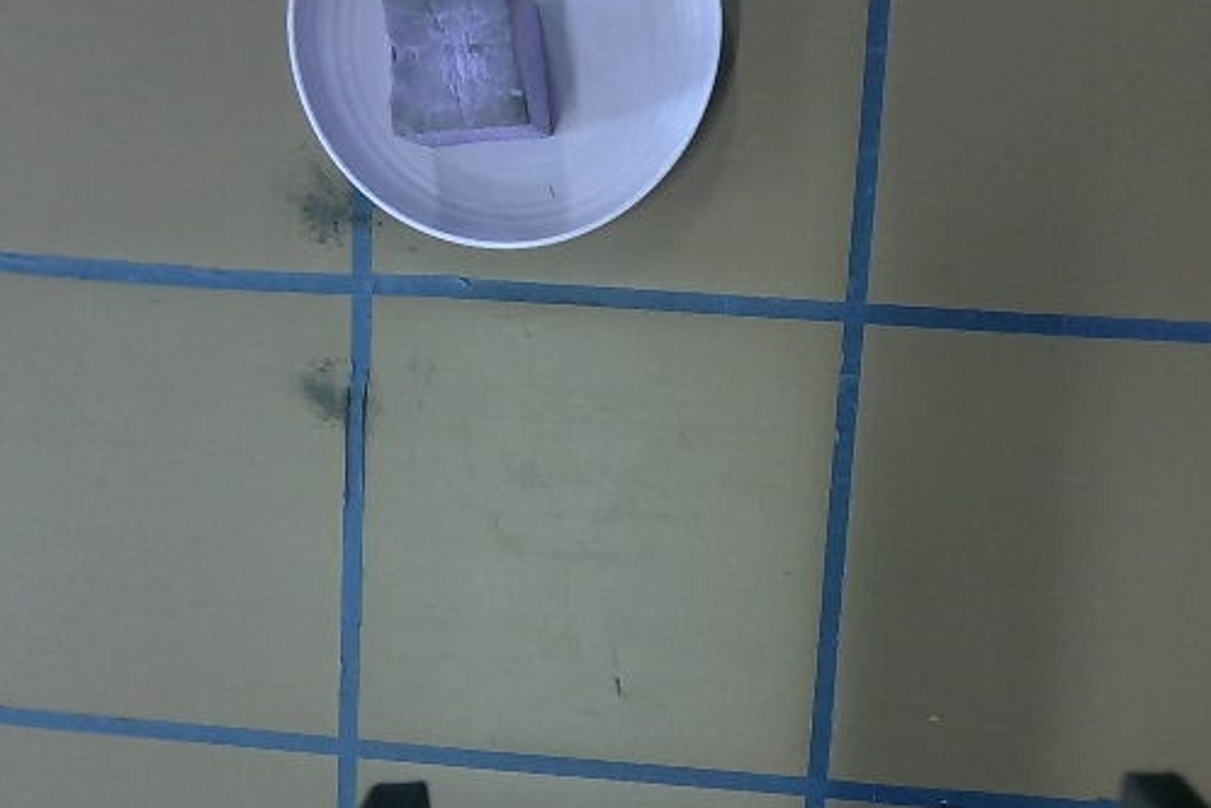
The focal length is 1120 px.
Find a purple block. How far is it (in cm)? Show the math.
Location: (470, 79)
Opposite edges: (392, 66), (542, 54)
Size in the image = sqrt((542 - 392)**2 + (66 - 54)**2) = 150 px
Real size ~ 6.7 cm
Depth = focal length * real size / size in the image = 1120 * 6.7 / 150 = 50.0 cm
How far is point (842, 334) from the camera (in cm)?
54.0
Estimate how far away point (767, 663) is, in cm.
56.0
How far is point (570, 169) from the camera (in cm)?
53.6
